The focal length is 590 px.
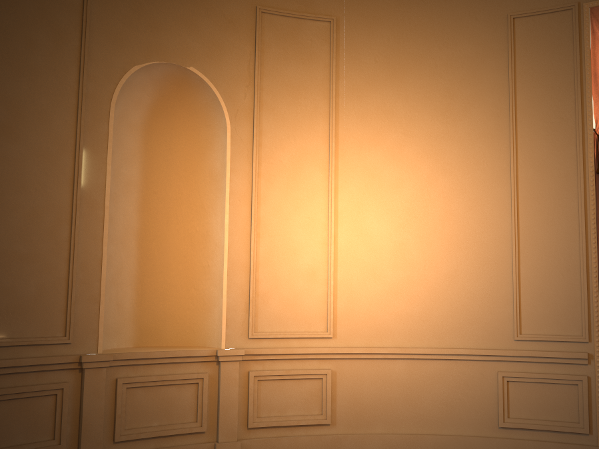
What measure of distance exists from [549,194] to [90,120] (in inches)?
143

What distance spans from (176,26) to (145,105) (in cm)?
69

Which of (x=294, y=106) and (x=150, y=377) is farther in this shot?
(x=294, y=106)

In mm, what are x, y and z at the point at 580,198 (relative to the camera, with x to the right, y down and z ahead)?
(2274, -215, 4670)

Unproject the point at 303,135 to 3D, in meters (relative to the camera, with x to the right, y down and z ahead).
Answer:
(0.04, -0.77, 5.13)

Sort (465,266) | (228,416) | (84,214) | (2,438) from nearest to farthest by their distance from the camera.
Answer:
(2,438), (84,214), (228,416), (465,266)

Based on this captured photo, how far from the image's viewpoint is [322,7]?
5.31 metres

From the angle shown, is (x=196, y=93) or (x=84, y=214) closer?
(x=84, y=214)

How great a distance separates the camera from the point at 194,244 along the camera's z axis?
5.06 m

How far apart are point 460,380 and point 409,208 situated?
152 centimetres

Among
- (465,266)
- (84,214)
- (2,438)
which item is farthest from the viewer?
(465,266)

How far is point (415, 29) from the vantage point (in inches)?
209

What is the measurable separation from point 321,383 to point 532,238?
2.13 m

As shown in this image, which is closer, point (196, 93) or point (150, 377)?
point (150, 377)

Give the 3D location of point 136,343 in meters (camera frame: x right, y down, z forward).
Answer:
(-1.32, 0.97, 4.87)

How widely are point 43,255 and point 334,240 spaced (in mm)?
2234

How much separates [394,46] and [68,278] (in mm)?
3323

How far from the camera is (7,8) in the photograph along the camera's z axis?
406cm

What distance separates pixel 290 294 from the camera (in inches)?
194

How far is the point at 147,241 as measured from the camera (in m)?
5.01

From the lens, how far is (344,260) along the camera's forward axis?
5.04 metres

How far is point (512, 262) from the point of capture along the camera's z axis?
4841 millimetres

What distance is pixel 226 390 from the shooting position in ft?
15.2
